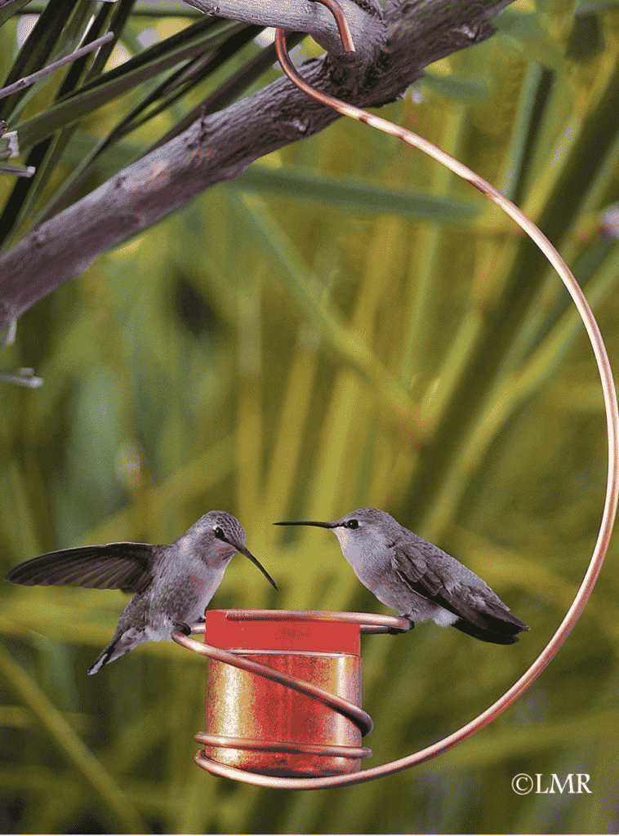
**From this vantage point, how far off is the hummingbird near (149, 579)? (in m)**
0.336 metres.

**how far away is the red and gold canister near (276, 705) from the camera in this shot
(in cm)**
29.7 centimetres.

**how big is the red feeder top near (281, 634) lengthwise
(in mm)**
49 millimetres.

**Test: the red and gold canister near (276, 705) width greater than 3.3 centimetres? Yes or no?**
Yes.

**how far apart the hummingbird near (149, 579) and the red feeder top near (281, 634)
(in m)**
0.064 metres.

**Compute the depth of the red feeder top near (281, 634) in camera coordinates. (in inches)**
11.6 inches.

